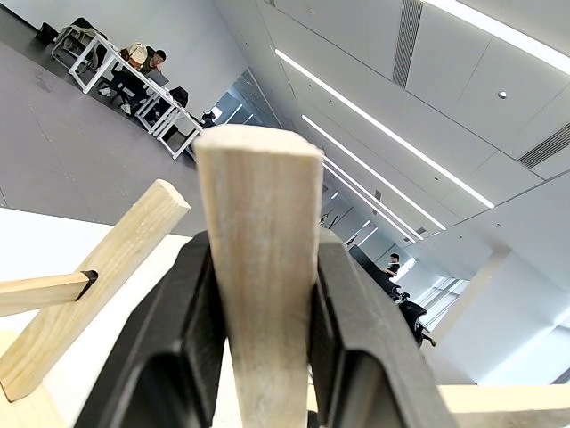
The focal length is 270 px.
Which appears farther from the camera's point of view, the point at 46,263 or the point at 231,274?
the point at 46,263

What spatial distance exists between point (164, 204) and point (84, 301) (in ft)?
0.31

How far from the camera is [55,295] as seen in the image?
181 mm

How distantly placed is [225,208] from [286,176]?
15mm

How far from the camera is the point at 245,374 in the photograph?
3.11 inches

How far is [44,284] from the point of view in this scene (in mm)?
171

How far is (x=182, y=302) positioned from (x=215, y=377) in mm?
25

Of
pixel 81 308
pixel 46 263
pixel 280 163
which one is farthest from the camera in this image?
pixel 46 263

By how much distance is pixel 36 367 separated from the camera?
0.689ft

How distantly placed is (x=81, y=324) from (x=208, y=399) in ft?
0.63

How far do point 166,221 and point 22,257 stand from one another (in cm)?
27.1

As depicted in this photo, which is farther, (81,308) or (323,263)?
(81,308)

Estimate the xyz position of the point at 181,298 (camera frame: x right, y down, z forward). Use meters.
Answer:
(-0.021, 0.017, 0.060)

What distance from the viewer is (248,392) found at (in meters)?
0.08

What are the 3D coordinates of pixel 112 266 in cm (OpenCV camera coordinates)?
(-11.8, 3.2, 19.4)

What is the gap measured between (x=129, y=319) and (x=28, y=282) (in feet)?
0.55

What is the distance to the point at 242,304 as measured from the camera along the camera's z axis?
0.07m

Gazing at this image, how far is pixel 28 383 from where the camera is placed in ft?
0.70

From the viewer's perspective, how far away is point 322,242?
0.245ft

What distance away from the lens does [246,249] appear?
2.47 inches

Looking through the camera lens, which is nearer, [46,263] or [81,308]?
[81,308]

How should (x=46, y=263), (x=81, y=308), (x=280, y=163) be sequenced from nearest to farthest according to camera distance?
1. (x=280, y=163)
2. (x=81, y=308)
3. (x=46, y=263)

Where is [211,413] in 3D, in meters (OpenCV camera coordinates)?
(-0.016, 0.045, 0.064)
